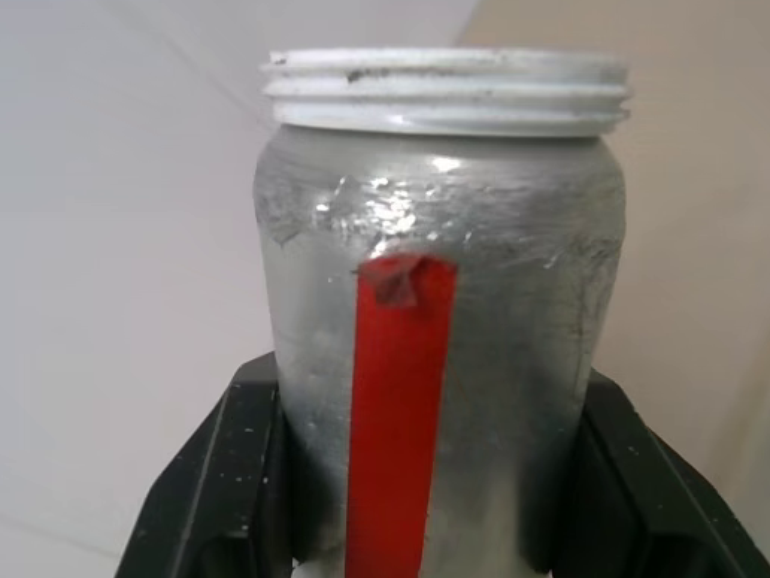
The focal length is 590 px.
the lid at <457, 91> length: 3.7cm
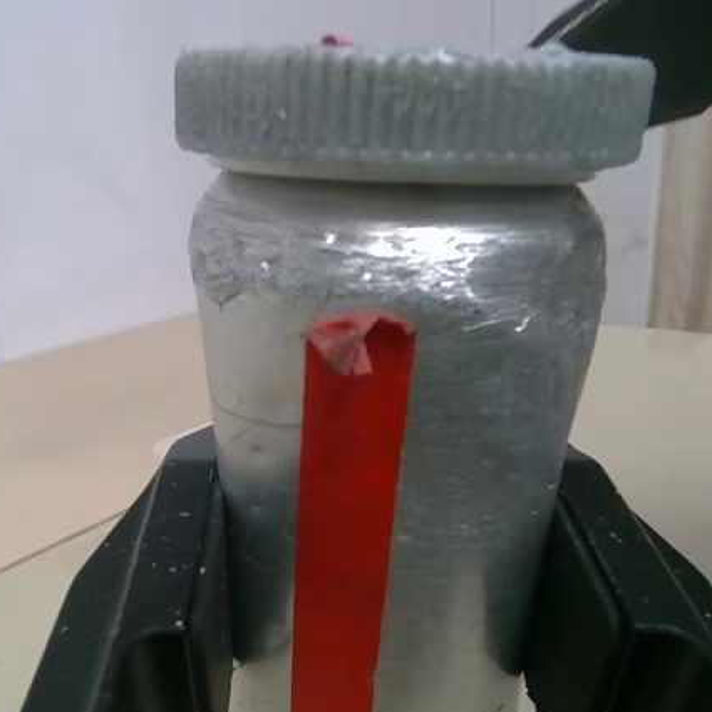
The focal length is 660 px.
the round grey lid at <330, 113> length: 4.4cm
